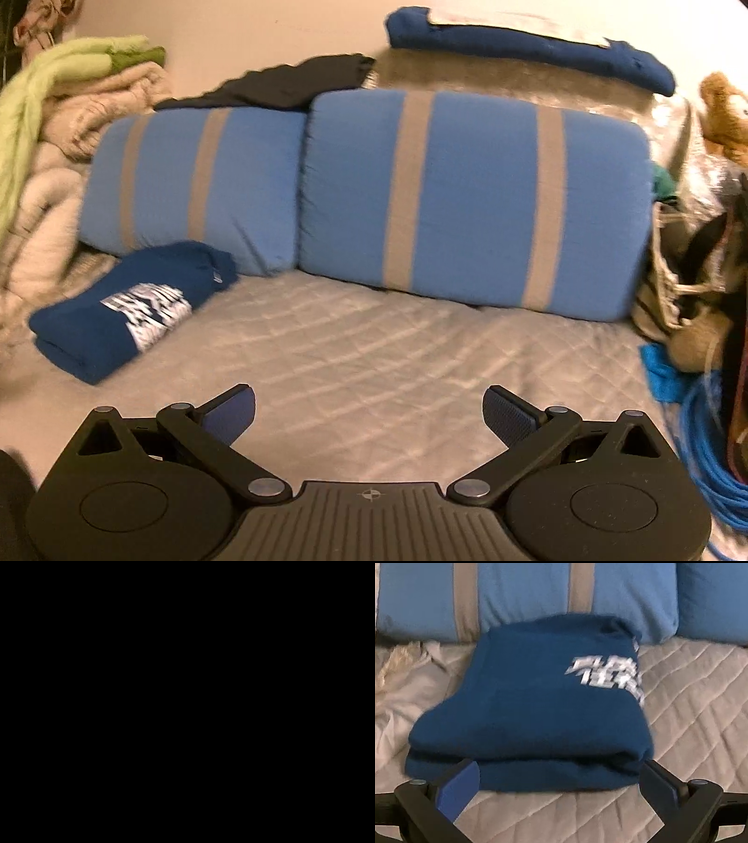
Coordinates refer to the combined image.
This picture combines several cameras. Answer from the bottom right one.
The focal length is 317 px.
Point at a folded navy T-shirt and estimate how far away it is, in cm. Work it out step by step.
Position in the image: (529, 706)
Endpoints: (439, 703), (643, 703)
Size in pixels = 643 - 439 = 204 px
Real size ~ 21.8 cm
Depth = focal length * real size / size in pixels = 317 * 21.8 / 204 = 33.9 cm
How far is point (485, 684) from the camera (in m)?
0.369
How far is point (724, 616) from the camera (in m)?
0.553
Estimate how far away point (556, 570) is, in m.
0.523
